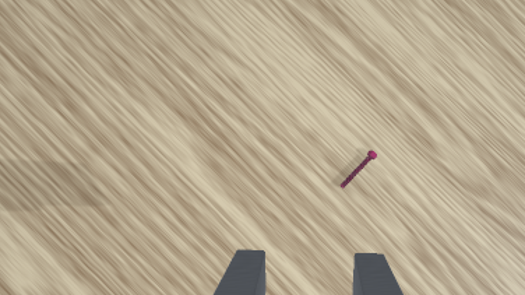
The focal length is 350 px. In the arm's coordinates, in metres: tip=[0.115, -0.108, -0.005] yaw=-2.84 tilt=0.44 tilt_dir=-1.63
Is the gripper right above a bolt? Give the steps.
Bolt: pixel (359, 168)
Spot straight below the gripper: (289, 249)
Offset right in the image ≈ 0.037 m
Offset up in the image ≈ 0.043 m
Image right, in the arm's axes = (cos(yaw), sin(yaw)) = (cos(-2.84), sin(-2.84)) = (-0.955, -0.297)
Image up, in the arm's axes = (-sin(yaw), cos(yaw)) = (0.297, -0.955)
Move = offset right × image right + offset up × image up = 0.037 × (-0.955, -0.297) + 0.043 × (0.297, -0.955) = (-0.023, -0.052) m
New position = tip + move = (0.115, -0.108) + (-0.023, -0.052) = (0.092, -0.160) m
Distance to move = √((-0.023)² + (-0.052)²) = 0.057 m
Lined up (within 0.02 m)? 0.057 ≥ 0.02, so no
